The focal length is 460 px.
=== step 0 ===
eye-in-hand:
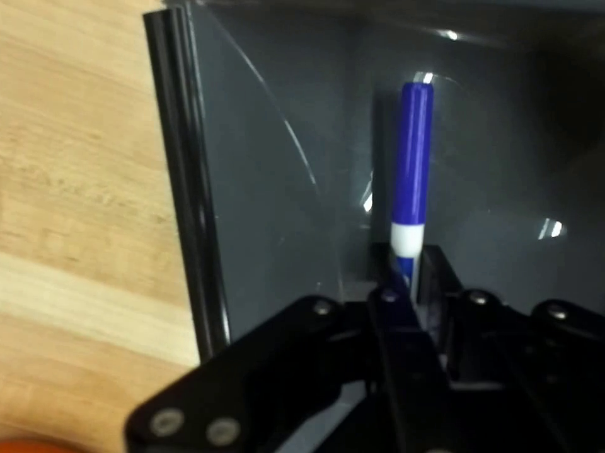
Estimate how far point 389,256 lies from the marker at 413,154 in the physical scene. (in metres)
Straight line: 0.036 m.
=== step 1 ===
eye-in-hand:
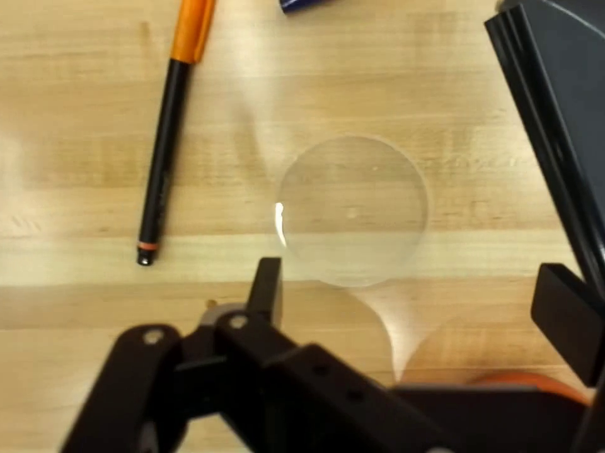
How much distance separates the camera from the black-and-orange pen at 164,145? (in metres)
Close to 0.226 m.
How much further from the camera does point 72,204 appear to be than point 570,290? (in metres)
Point 72,204 is 0.114 m farther back.
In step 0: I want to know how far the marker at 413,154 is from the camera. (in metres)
Approximately 0.156 m.
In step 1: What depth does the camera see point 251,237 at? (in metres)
Close to 0.245 m.
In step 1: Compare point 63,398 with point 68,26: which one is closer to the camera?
Closer: point 68,26
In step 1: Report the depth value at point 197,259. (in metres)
0.250 m from the camera.
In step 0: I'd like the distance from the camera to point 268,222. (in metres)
Looks like 0.182 m.
